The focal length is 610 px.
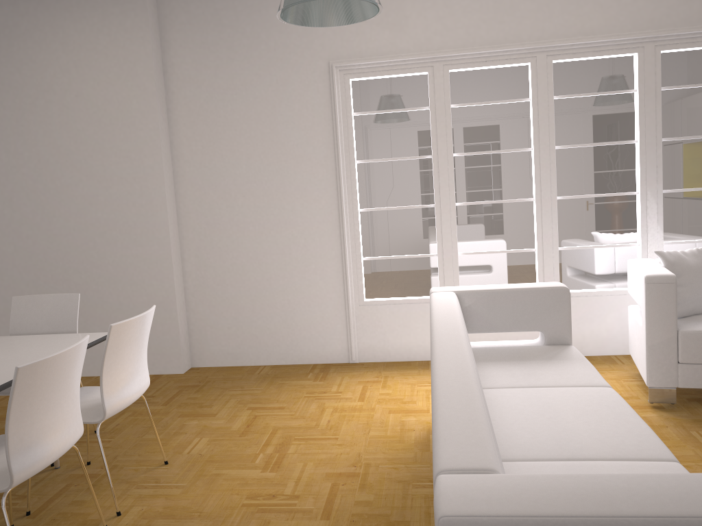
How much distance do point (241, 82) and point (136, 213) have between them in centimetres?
141

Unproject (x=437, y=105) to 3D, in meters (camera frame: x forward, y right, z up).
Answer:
(4.89, 0.69, 1.16)

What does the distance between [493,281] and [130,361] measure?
3.02 m

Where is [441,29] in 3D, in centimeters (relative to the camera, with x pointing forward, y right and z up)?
(482, 72, 175)

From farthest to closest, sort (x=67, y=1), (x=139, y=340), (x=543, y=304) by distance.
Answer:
(x=67, y=1) > (x=543, y=304) > (x=139, y=340)

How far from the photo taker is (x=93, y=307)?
526 cm

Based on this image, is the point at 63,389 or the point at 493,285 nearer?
the point at 63,389

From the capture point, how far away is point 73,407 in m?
2.63

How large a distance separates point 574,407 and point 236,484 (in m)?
1.74

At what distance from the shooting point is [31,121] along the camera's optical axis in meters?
5.14

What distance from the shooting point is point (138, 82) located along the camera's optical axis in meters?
4.99

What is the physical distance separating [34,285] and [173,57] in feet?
7.61

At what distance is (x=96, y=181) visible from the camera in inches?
202

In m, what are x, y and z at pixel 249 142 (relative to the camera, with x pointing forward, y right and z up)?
(5.11, -0.86, 0.91)

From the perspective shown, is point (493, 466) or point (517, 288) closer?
point (493, 466)

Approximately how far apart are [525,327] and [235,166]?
282 centimetres

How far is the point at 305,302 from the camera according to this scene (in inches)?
205

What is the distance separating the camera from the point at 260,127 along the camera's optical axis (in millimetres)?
5084

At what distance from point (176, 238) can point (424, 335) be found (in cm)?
227

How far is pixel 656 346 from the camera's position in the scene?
3.75 metres

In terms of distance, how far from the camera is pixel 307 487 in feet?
10.1

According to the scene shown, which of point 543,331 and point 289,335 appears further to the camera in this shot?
point 289,335

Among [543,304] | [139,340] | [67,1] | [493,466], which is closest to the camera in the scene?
[493,466]
